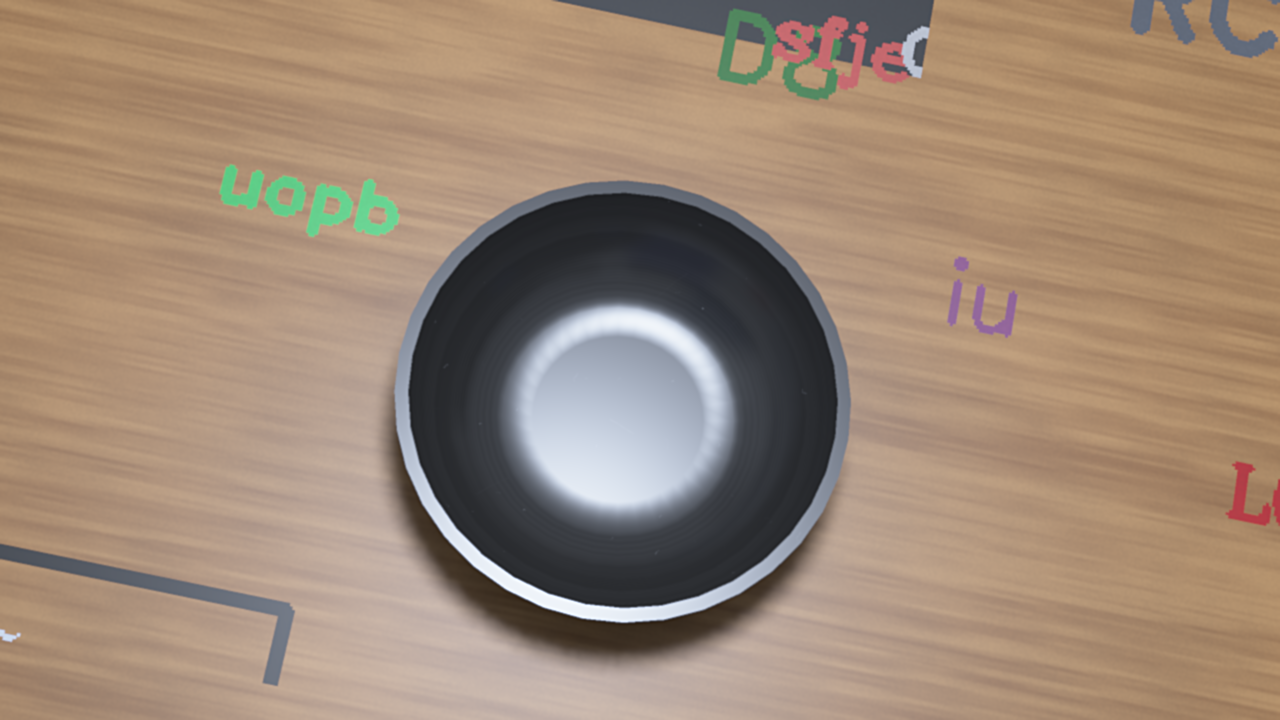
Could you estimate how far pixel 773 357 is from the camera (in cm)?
65.2

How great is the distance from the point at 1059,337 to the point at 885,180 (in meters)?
0.06

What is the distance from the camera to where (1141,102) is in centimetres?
68.8

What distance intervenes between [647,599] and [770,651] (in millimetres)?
36

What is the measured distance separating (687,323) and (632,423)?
2.8 cm

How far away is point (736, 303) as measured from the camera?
655 millimetres

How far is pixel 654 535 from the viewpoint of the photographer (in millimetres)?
643

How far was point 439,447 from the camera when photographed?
2.085ft

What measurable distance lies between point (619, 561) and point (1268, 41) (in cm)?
21.2

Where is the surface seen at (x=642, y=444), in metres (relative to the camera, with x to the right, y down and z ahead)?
(0.001, 0.020, 0.649)

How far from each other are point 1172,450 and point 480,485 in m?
0.17

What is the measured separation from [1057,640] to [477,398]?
0.15 metres

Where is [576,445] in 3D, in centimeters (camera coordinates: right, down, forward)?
(-1.5, 2.0, 64.8)

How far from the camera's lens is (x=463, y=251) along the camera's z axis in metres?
0.64

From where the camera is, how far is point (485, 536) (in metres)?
0.63

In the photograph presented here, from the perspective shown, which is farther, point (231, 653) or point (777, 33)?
point (777, 33)

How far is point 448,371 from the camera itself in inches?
25.31

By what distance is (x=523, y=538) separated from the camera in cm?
63.6

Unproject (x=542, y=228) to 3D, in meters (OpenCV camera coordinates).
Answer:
(-0.023, -0.031, 0.648)
